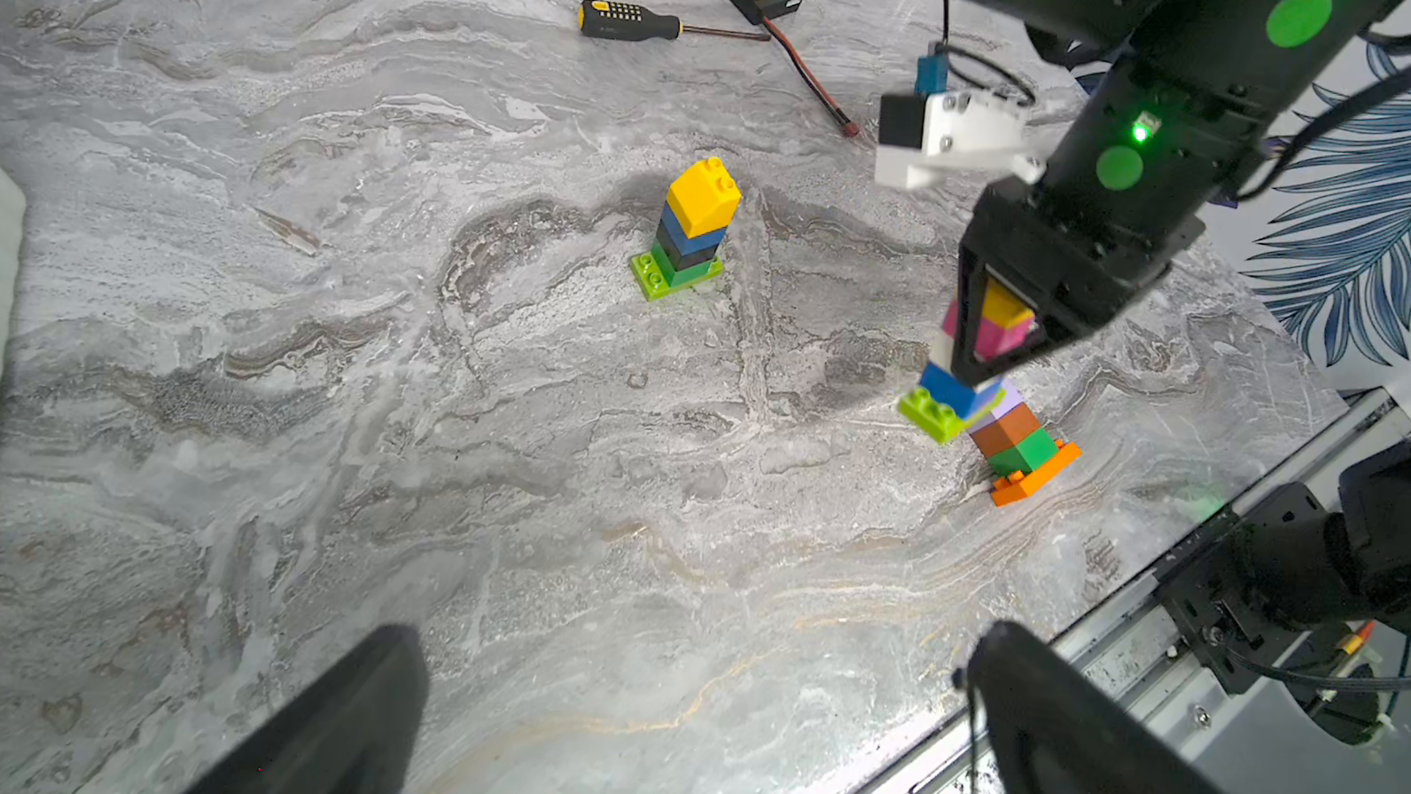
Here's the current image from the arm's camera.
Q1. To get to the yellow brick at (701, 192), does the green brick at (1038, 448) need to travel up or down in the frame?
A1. up

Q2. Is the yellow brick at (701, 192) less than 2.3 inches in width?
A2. yes

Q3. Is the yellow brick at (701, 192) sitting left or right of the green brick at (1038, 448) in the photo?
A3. left

